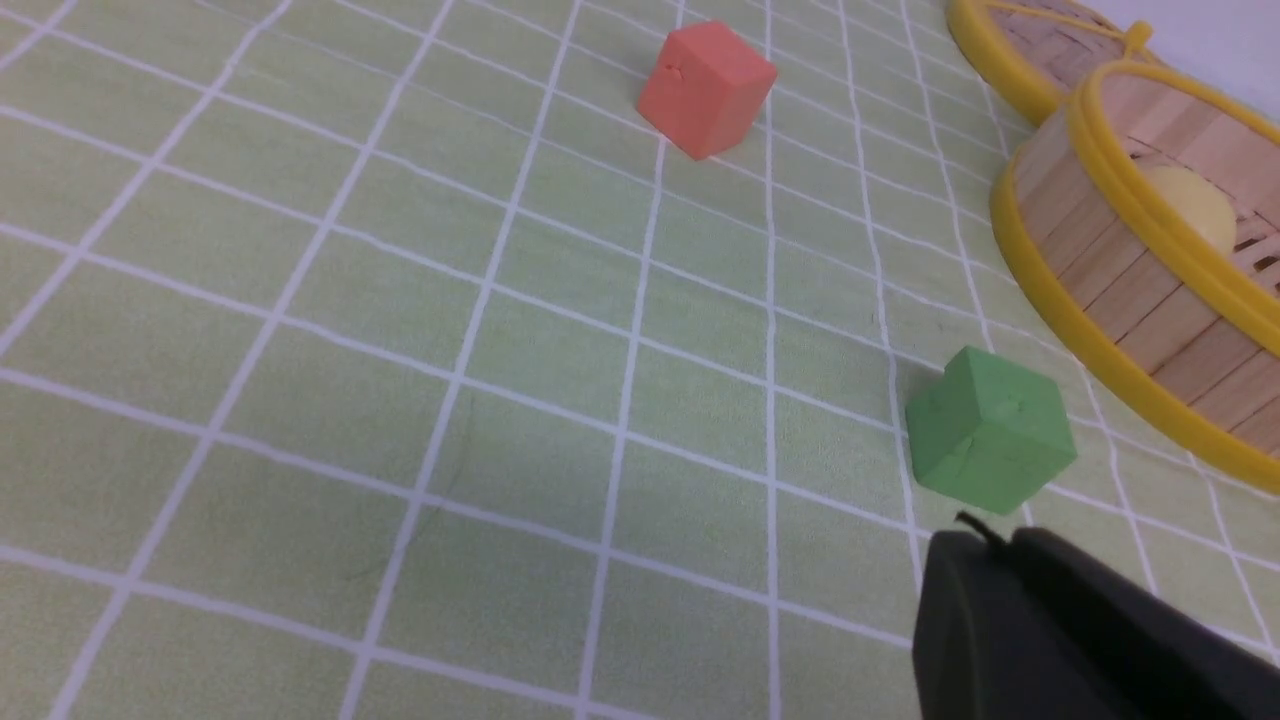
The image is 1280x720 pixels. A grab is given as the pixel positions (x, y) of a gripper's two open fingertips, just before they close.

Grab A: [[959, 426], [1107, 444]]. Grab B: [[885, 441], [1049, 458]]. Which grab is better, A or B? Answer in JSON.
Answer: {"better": "B", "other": "finger_hits_object"}

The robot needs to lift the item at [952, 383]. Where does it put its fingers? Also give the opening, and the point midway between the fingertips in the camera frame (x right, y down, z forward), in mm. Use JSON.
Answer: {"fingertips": [[860, 391], [1078, 539]], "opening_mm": 84, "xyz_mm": [106, 31, 297]}

